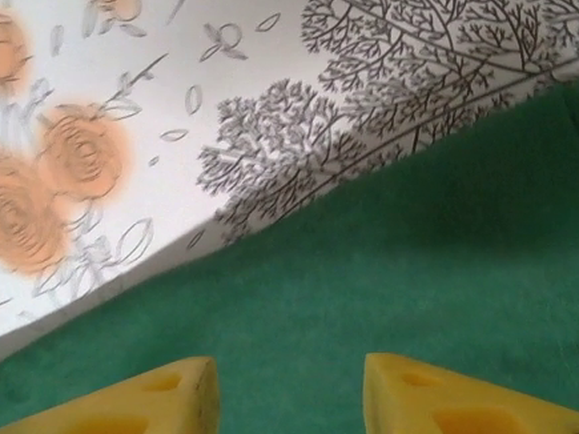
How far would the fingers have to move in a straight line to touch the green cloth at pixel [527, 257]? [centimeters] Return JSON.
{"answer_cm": 6.2}
